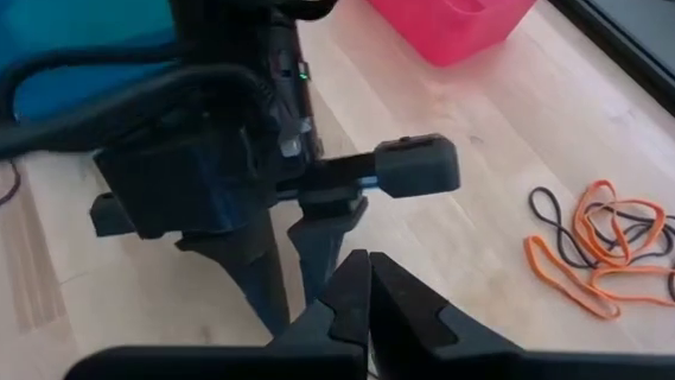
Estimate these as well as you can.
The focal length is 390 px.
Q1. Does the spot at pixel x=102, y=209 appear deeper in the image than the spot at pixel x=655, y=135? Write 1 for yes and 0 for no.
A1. 0

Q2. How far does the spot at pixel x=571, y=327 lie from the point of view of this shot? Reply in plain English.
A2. From where the picture was taken, the spot at pixel x=571, y=327 is about 27.3 cm away.

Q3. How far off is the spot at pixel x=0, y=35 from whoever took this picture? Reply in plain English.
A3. Judging by eye, the spot at pixel x=0, y=35 is 27.5 cm from the camera.

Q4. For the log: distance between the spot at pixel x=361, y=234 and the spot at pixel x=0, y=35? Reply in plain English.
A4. As the crow flies, the spot at pixel x=361, y=234 to the spot at pixel x=0, y=35 is 29.7 cm.

